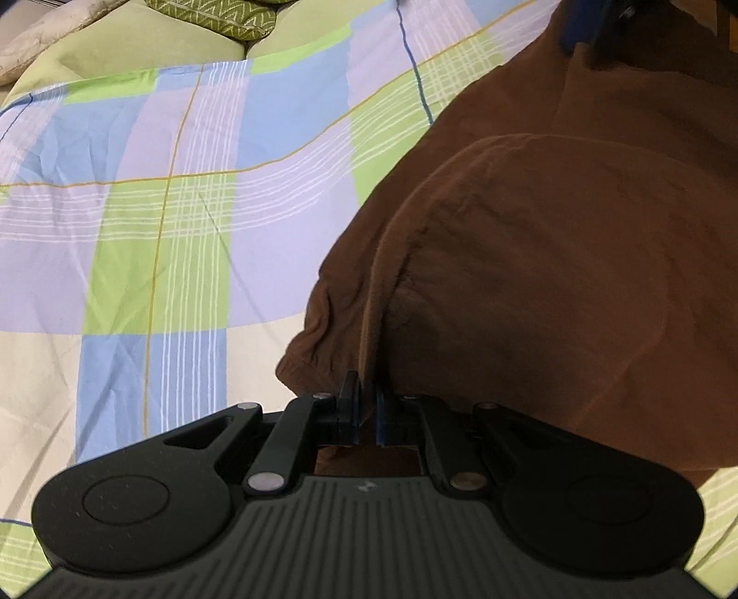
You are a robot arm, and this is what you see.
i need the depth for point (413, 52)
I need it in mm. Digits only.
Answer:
227
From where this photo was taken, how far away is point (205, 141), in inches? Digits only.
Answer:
13.2
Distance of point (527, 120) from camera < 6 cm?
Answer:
No.
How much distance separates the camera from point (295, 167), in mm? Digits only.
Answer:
296
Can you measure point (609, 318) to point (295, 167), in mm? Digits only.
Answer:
282
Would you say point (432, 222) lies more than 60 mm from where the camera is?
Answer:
Yes.
